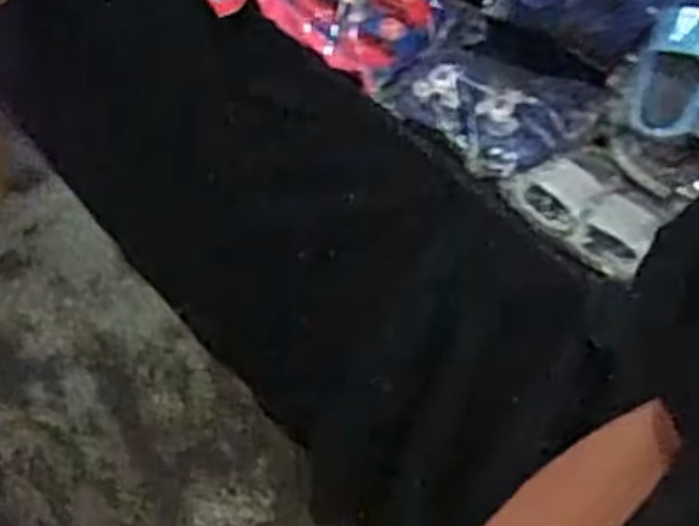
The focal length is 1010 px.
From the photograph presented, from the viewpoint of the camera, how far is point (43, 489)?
147.6 cm

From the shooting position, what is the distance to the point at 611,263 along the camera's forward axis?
41.72 inches

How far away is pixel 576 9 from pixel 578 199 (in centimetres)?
20.4

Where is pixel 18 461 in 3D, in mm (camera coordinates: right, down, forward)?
(-502, 303, 1502)

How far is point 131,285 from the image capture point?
175.9cm

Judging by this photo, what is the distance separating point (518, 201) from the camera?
3.591 ft

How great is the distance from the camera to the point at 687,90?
106.5 centimetres

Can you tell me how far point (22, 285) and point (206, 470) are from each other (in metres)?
0.469

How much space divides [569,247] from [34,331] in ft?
3.165

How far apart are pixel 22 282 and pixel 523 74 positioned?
38.91 inches

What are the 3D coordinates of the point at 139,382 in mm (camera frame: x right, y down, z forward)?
(-348, 199, 1661)

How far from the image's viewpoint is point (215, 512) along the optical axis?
1527 mm

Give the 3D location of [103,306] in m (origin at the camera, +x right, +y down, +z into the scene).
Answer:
(-0.430, 0.077, 1.729)

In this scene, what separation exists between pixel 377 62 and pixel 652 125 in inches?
11.78

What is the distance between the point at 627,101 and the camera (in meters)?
1.100

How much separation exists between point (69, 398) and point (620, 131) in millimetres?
955

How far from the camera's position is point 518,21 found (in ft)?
3.804

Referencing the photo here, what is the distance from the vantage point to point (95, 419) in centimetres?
159.2
